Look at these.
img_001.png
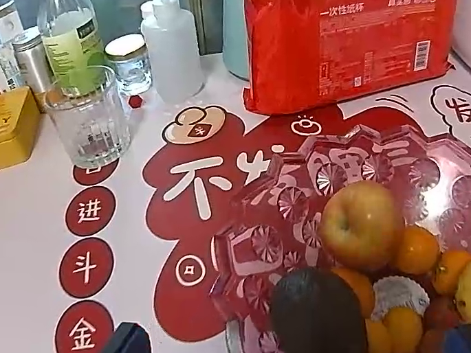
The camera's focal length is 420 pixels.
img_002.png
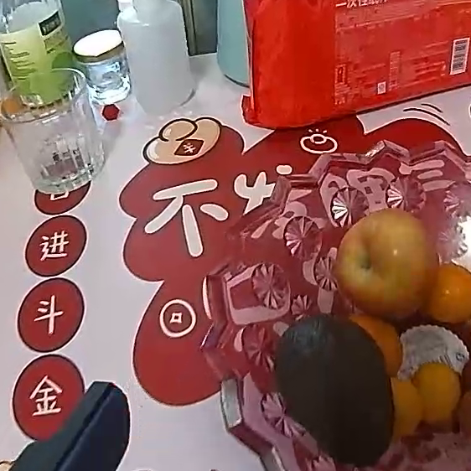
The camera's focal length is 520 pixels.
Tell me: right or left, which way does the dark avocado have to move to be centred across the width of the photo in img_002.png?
left
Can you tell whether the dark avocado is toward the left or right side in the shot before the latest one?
right
